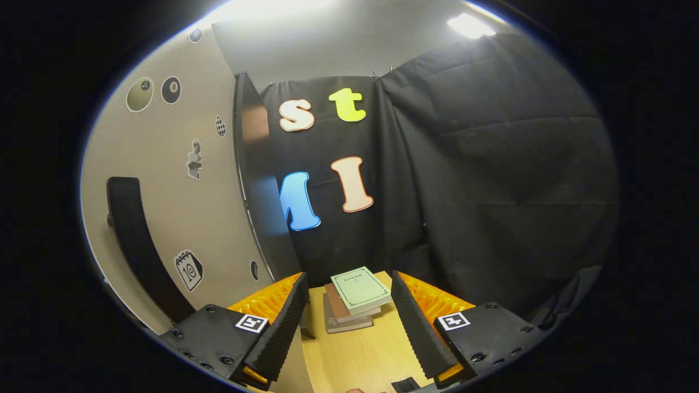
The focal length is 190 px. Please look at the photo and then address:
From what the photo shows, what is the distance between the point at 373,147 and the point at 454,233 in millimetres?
658

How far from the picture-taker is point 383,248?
0.970 m

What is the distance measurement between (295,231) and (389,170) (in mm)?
601

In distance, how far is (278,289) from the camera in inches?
4.21

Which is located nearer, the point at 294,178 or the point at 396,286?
the point at 396,286

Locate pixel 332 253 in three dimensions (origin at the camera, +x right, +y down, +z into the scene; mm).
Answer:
(-87, 330, 880)

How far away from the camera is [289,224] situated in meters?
0.811

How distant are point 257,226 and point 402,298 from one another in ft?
1.065

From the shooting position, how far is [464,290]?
2.099 ft

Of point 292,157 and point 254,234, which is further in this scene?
point 292,157

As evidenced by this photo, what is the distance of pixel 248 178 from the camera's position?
325 mm

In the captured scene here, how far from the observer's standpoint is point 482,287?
55.9 cm

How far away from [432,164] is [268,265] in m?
0.803

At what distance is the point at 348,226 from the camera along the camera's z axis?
2.989 ft

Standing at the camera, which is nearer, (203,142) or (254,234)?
(203,142)

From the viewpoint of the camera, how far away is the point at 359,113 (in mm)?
963

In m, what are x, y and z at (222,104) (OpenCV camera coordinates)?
(-0.245, -0.206, 0.243)

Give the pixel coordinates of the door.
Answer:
(172, 219)
